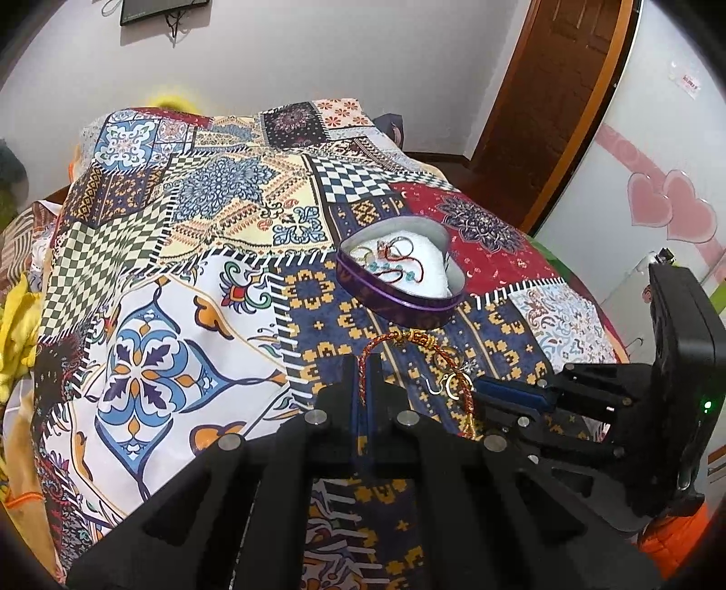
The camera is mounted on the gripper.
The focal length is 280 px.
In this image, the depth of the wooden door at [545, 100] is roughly 116.4 centimeters.
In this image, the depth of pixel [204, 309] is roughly 16.0 centimeters.
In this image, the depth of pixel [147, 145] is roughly 34.5 centimeters.
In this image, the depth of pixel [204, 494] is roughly 4.7 centimeters.
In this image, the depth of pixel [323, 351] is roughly 18.2 centimeters.
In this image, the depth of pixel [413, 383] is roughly 17.5 centimeters.
